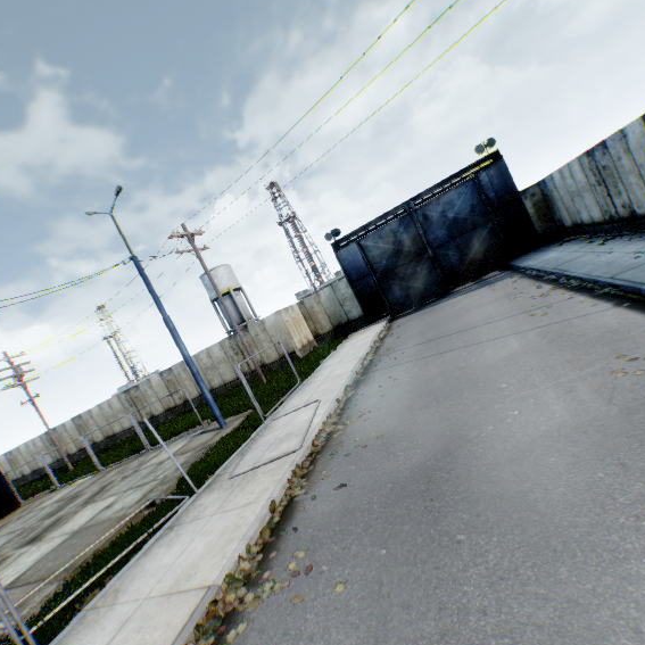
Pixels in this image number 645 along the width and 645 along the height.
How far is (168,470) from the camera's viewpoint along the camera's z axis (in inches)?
477

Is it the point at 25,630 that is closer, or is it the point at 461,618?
the point at 461,618

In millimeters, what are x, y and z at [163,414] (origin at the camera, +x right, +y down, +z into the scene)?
(-12368, 7205, 27631)

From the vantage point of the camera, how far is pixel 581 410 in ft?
16.7

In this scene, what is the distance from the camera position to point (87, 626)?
5.19 m

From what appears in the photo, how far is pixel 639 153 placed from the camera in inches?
449

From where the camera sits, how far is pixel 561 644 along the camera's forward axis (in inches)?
101

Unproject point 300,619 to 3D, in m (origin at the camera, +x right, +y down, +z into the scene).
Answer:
(-0.24, 3.20, 3.79)

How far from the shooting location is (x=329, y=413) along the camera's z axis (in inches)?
391

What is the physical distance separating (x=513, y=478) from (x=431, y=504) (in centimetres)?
104

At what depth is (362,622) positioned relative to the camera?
3.43 m

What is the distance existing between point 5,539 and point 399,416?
16.9m

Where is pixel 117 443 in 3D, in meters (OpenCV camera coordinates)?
(-15.91, 9.42, 27.48)

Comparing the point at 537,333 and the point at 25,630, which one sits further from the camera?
the point at 537,333

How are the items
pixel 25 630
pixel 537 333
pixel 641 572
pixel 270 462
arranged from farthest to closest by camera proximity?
1. pixel 537 333
2. pixel 270 462
3. pixel 25 630
4. pixel 641 572

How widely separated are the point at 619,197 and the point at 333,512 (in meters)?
15.2

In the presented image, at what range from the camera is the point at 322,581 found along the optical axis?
4181 millimetres

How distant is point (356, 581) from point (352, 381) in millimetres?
8743

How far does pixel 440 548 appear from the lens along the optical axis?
3.87m

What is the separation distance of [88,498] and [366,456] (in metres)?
13.2

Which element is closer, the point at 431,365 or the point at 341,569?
the point at 341,569

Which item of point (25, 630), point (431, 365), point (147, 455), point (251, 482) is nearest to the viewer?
point (25, 630)

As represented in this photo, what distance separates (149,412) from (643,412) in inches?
1179
